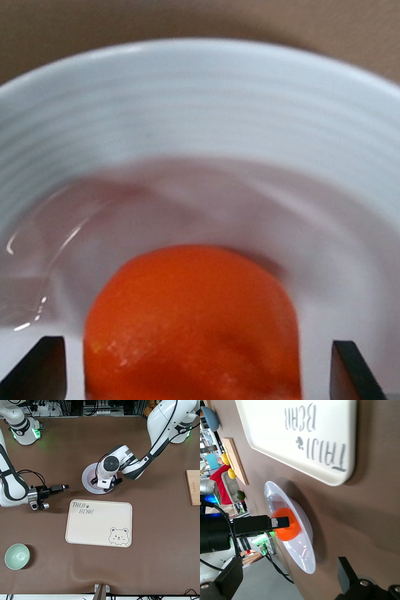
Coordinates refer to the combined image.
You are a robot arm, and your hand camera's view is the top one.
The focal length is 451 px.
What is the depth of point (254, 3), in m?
0.123
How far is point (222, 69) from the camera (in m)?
0.108
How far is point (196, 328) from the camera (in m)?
0.121
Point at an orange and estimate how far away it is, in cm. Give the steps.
Location: (190, 347)
Edges: (84, 357), (299, 357)
Span in the image = 299 - 84 = 215 px
Real span ≈ 6.2 cm
Depth = focal length · real span / span in the image = 451 · 6.2 / 215 = 13.0 cm
